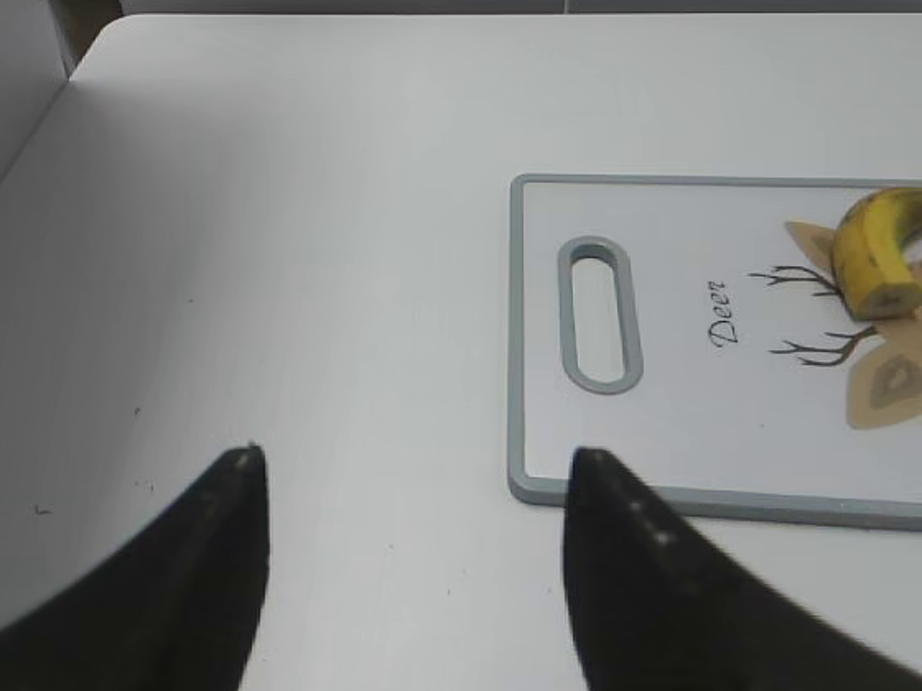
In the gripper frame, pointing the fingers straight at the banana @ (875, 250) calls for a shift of 24.1 centimetres to the right and 5.4 centimetres down.
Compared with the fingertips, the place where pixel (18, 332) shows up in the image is higher.
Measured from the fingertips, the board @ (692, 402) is 31.7 centimetres away.
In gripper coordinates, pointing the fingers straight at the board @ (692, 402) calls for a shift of 14.1 centimetres to the right and 11.9 centimetres down.
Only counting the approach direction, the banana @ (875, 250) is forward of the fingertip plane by 30.2 centimetres.
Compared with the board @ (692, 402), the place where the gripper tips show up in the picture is lower.
